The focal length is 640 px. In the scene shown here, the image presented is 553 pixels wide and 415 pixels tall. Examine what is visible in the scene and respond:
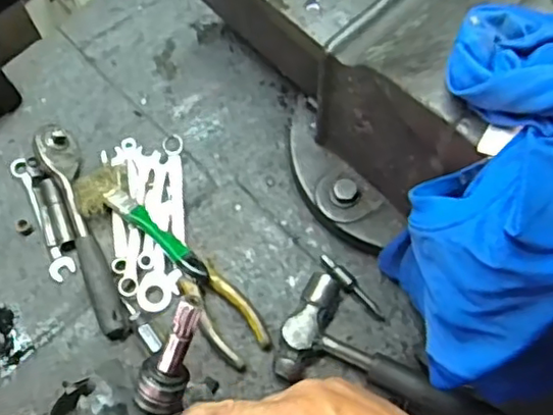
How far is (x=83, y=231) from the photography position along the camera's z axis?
674 mm

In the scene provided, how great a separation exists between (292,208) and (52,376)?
308 millimetres

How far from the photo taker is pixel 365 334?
0.650m

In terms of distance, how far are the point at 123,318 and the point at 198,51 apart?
345 mm

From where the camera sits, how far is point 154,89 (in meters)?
0.771

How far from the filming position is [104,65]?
78.2cm

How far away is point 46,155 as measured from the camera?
693 millimetres

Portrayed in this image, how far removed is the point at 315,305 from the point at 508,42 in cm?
30.9

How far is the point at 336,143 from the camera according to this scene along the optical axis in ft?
2.170

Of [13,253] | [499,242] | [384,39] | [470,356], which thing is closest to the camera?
[499,242]

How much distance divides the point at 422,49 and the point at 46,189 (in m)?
0.428

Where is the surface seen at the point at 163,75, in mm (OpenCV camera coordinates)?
(-136, -157, 781)

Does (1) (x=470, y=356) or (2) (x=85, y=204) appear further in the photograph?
(2) (x=85, y=204)

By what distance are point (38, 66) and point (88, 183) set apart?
0.672ft

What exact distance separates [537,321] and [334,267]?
0.899 ft

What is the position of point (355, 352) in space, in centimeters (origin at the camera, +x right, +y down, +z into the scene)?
(7.8, 14.4, 62.8)

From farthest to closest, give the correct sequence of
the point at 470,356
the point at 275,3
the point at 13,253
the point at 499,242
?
1. the point at 13,253
2. the point at 275,3
3. the point at 470,356
4. the point at 499,242

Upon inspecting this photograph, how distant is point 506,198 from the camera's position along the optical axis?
393 millimetres

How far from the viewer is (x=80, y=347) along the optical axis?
650 mm

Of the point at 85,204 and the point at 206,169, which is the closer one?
the point at 85,204

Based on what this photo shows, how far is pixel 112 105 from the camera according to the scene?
0.757 meters

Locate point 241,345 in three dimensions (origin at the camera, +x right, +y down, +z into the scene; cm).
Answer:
(-3.7, 14.2, 65.1)
